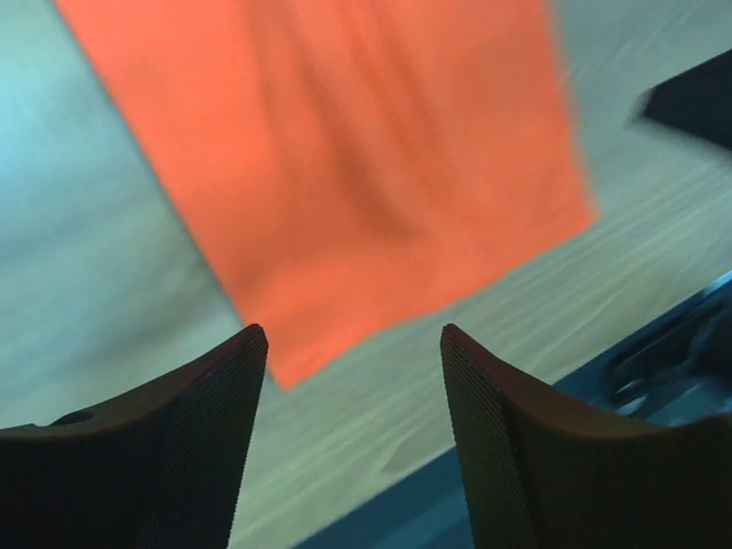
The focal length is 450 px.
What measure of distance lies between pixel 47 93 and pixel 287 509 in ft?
0.793

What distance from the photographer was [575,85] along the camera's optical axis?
0.792ft

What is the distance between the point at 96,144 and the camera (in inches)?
6.79

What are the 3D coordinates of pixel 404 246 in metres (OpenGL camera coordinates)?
(0.018, 0.018, -0.236)

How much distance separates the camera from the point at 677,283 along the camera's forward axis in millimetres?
327

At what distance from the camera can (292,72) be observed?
188mm

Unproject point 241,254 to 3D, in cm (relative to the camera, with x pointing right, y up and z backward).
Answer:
(-5.9, 1.2, -20.7)

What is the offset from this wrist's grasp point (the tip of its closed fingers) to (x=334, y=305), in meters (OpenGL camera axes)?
(-0.012, 0.003, -0.083)

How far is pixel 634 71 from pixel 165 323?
0.935ft

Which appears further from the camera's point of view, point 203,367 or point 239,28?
point 239,28

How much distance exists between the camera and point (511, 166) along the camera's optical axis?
243 mm

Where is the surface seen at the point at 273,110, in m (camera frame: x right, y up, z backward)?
(-0.041, 0.073, -0.191)

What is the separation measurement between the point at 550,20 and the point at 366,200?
131 mm

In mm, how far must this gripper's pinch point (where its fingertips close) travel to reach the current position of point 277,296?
81

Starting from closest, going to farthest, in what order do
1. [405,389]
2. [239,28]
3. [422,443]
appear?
[239,28], [405,389], [422,443]

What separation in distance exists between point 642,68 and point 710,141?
122 millimetres

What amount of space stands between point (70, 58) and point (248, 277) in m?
0.107

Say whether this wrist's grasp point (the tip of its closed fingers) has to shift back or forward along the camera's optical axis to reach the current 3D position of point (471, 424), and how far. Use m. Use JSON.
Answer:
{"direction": "back", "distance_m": 0.041}

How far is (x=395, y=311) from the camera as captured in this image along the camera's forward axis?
0.247 meters

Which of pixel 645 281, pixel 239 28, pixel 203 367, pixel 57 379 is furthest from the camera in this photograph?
pixel 645 281

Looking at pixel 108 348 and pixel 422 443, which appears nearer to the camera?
pixel 108 348

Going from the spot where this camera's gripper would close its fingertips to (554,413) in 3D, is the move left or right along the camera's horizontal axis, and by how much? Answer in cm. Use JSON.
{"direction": "right", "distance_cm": 3.7}

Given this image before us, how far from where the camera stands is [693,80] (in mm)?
157

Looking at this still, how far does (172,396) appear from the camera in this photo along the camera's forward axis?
8.6cm

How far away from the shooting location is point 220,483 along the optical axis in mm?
106

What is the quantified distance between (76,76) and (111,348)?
11.2 cm
